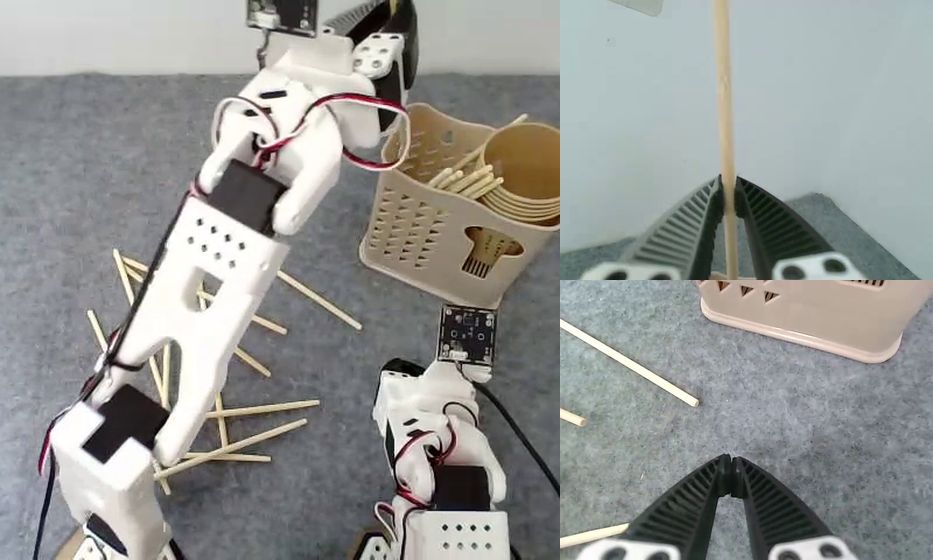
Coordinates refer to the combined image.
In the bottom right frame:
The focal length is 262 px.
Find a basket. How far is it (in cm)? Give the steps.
Position in the image: (805, 315)
Endpoints: (713, 321), (909, 321)
Apparent size = 909 - 713 = 196 px
Physical size ≈ 12.8 cm
Depth = focal length · physical size / apparent size = 262 · 12.8 / 196 = 17.1 cm
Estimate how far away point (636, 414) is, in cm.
17.9
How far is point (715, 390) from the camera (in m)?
0.180
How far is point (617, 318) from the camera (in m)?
0.209
